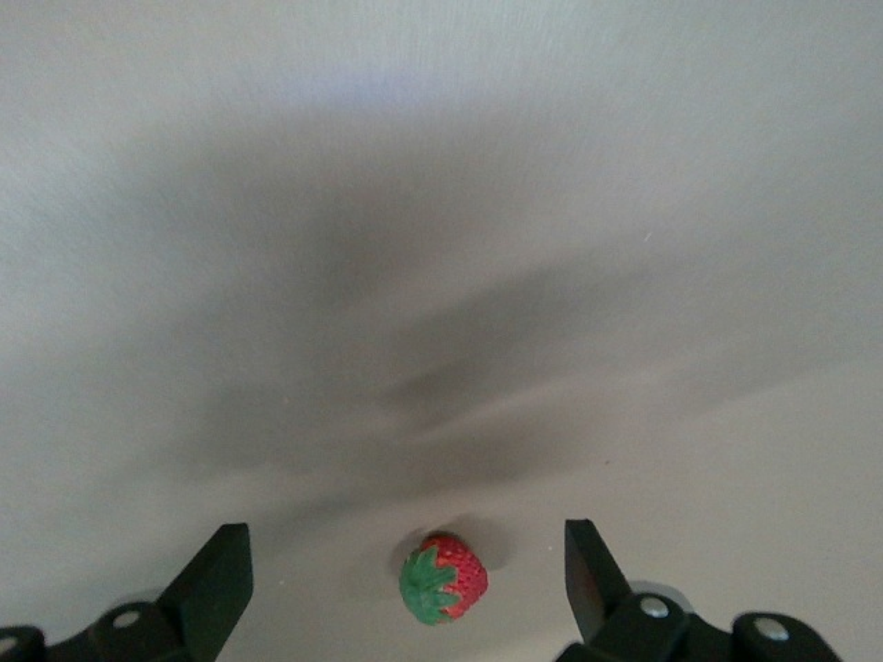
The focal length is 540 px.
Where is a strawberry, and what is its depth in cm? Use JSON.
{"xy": [443, 579], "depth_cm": 21.1}
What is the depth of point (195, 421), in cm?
19.2
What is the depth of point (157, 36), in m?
0.140
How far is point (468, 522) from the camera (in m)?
0.219
